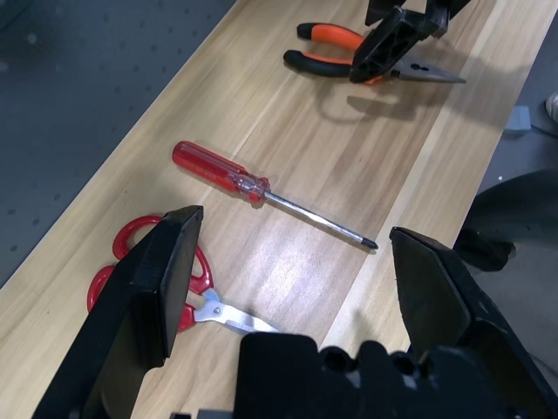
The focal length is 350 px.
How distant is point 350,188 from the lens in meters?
0.27

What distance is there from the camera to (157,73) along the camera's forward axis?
310 millimetres

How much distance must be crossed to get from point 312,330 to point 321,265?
0.05m

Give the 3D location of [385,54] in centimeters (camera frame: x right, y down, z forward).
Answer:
(8.4, -12.1, 26.1)

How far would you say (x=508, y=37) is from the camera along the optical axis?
297mm

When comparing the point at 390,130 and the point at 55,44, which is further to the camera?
the point at 390,130

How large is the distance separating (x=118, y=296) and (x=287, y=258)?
19.2cm

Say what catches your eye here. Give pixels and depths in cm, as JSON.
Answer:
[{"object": "scissors", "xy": [210, 310], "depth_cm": 25.4}]

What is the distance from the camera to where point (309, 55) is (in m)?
0.31

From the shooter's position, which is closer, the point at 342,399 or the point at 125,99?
the point at 342,399

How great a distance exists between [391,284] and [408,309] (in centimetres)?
14.5

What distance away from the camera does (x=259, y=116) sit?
31.2cm

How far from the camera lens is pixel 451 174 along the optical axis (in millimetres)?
265

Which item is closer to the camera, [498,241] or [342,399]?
[342,399]

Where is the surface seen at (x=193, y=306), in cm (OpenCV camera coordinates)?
(-6.2, 7.1, 26.0)

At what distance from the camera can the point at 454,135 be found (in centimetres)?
27.5

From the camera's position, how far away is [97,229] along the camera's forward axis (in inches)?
11.69

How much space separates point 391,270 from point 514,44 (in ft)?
0.75
